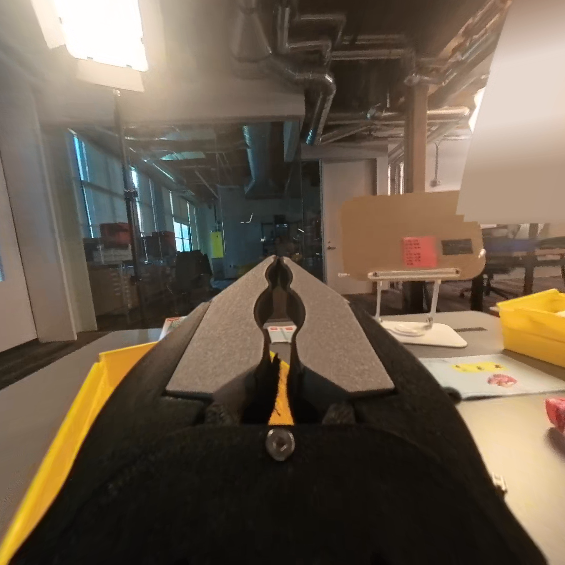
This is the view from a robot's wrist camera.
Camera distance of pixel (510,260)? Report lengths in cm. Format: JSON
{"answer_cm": 203.7}
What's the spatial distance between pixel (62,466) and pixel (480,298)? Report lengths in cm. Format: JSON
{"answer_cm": 295.1}
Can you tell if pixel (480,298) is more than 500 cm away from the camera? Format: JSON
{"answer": false}
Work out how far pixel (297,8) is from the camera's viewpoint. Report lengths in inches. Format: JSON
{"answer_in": 82.8}
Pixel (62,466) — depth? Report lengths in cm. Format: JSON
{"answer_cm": 17.9}
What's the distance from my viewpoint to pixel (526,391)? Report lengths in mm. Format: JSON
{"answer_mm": 373}
